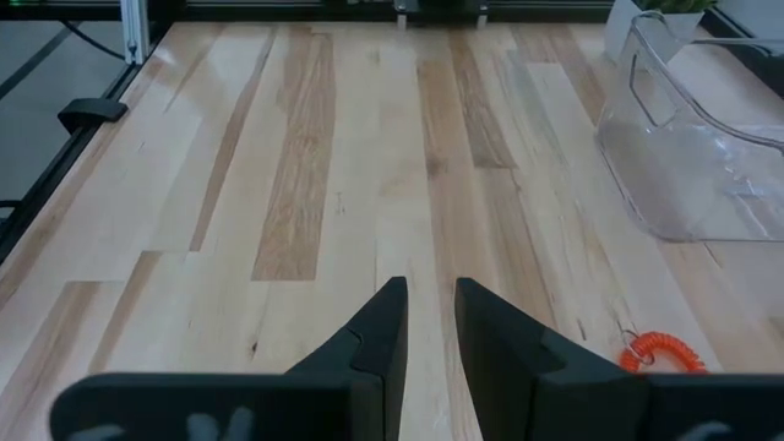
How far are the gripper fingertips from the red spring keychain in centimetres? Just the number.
21.9
